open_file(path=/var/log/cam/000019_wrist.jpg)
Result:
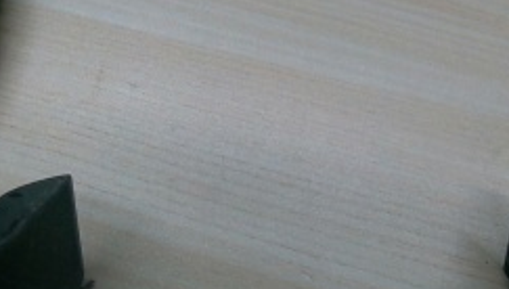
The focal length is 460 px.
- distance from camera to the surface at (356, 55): 12.7 centimetres.
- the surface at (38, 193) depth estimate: 7.5 centimetres.
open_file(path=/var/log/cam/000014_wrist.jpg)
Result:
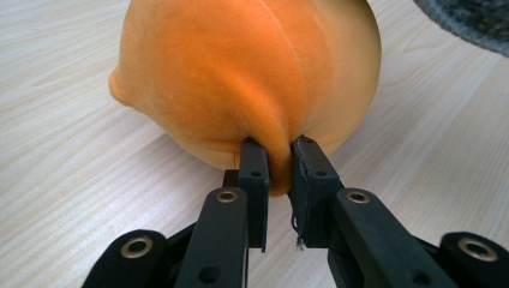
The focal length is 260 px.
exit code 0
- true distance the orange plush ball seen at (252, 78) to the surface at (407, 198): 14.1 centimetres.
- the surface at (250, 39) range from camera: 7.9 centimetres.
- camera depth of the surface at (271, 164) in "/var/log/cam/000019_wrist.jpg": 10.9 centimetres.
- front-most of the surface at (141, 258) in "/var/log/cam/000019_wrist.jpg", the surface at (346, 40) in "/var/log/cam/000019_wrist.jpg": The surface at (141, 258) in "/var/log/cam/000019_wrist.jpg".
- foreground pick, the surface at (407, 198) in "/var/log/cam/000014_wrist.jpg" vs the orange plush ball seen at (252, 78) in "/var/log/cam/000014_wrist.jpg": The orange plush ball seen at (252, 78) in "/var/log/cam/000014_wrist.jpg".
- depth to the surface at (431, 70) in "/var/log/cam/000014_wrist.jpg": 24.6 centimetres.
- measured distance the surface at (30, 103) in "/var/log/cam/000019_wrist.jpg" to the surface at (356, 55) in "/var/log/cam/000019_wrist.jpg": 8.8 centimetres.
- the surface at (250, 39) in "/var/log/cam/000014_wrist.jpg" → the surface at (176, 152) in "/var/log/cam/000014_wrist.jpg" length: 11.4 centimetres.
